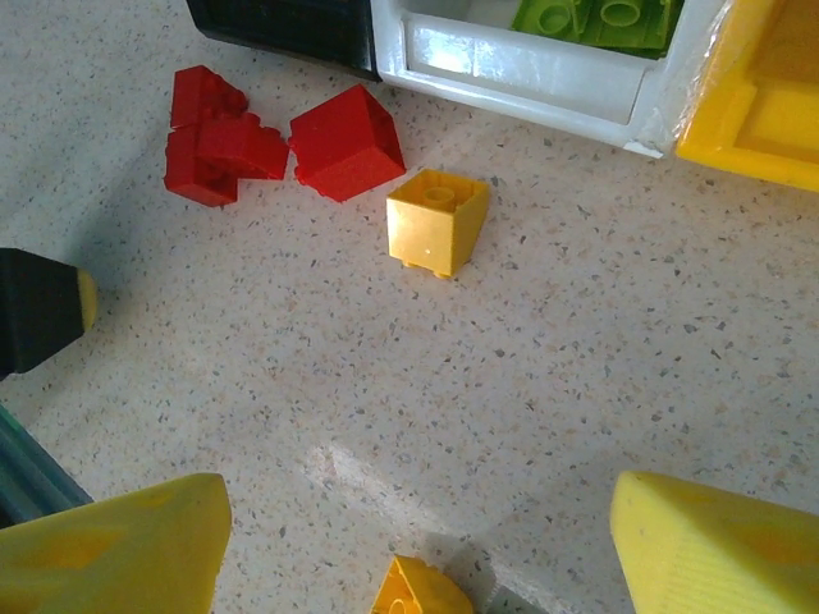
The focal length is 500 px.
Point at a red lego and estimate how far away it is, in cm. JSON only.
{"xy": [346, 146], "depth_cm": 21.2}
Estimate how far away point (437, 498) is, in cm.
21.3
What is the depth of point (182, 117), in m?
0.257
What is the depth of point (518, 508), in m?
0.199
